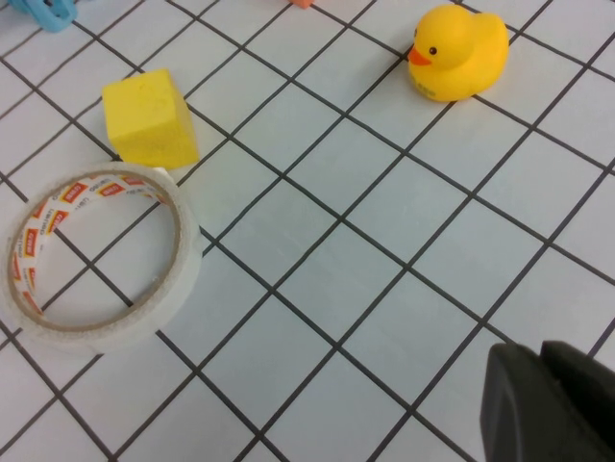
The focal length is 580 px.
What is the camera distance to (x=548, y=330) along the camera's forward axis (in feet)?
0.780

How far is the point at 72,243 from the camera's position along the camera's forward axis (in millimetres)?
287

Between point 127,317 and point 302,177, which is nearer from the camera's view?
point 127,317

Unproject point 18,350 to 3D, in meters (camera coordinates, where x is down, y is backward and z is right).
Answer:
(0.051, -0.266, -0.131)

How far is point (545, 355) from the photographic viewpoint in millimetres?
105

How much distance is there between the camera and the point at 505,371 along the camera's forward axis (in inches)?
4.03

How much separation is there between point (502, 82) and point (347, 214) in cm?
10.6

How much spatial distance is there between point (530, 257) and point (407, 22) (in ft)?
0.497

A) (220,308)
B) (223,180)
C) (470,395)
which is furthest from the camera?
(223,180)

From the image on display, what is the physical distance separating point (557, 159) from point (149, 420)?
21.5 centimetres

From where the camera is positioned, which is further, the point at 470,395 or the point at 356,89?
the point at 356,89

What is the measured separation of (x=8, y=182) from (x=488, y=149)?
9.71 inches

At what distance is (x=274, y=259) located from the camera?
26.9 centimetres

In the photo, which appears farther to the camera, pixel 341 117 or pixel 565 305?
pixel 341 117

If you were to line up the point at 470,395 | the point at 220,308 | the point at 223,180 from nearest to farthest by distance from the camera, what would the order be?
the point at 470,395 < the point at 220,308 < the point at 223,180

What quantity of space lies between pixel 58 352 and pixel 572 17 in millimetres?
305

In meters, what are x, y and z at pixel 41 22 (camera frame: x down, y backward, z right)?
(-0.128, -0.353, -0.160)

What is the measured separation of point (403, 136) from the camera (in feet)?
0.953

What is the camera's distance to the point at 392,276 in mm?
257

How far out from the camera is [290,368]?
0.245 m

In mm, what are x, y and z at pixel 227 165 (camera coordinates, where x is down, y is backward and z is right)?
(-37, -297, -42)

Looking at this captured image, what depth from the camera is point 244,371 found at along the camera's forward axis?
247 millimetres

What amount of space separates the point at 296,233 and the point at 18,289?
0.126 metres
